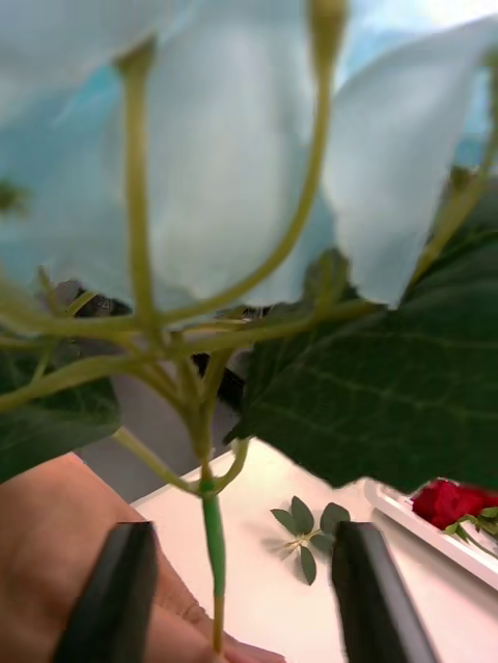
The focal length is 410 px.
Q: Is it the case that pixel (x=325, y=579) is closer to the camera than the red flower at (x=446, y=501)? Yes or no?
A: Yes
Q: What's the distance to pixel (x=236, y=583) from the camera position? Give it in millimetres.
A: Maybe 440 mm.
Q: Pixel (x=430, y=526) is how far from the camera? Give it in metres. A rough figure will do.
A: The camera is 0.55 m from pixel (x=430, y=526).
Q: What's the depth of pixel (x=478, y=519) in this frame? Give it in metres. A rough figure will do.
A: Roughly 0.61 m.
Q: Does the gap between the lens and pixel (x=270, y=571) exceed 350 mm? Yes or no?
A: Yes
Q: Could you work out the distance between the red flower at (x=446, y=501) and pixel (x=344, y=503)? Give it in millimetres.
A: Roughly 141 mm in a straight line.
